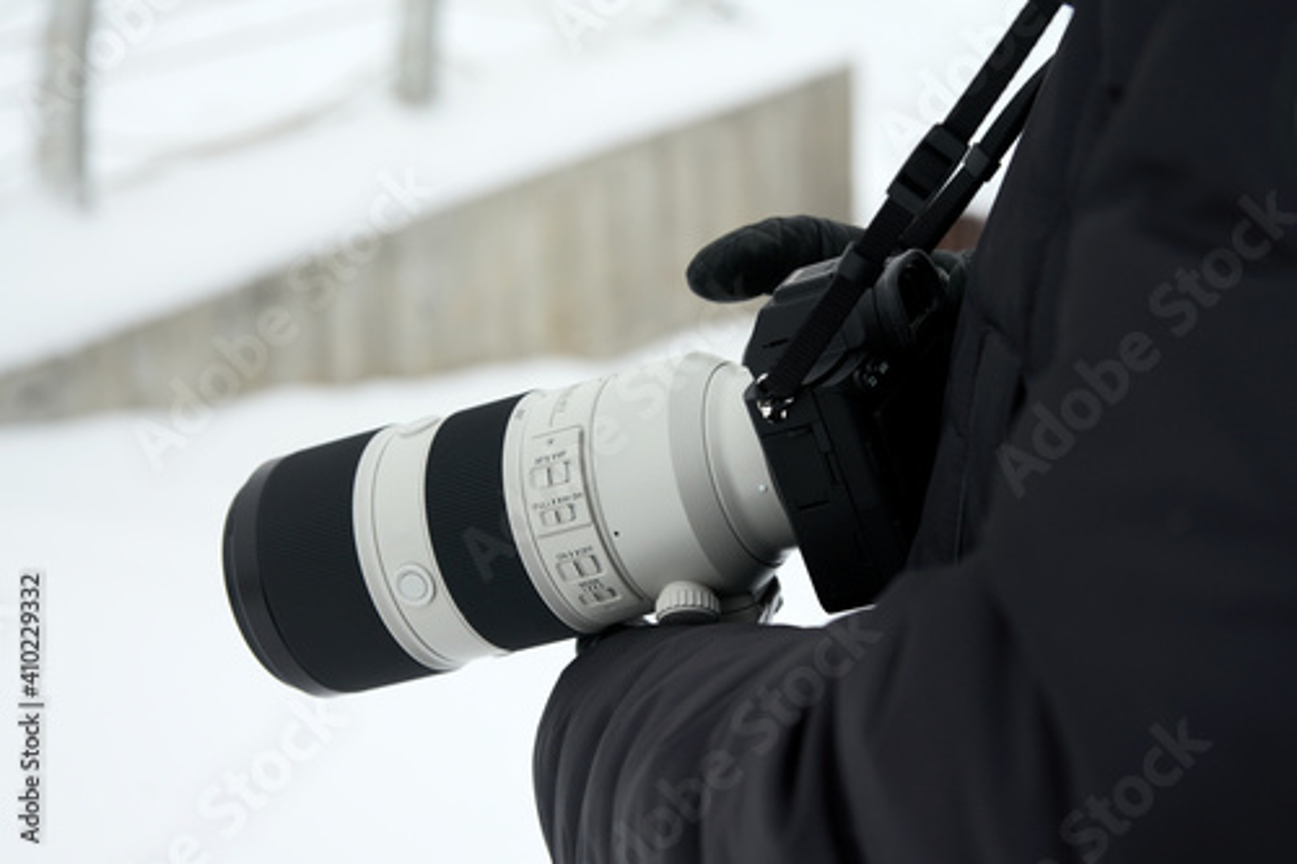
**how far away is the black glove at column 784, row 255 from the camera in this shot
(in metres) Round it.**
0.85 metres

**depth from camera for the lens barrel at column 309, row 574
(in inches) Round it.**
34 inches

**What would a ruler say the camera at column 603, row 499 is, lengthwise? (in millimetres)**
262 millimetres

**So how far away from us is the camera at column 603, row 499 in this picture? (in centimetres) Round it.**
83 centimetres

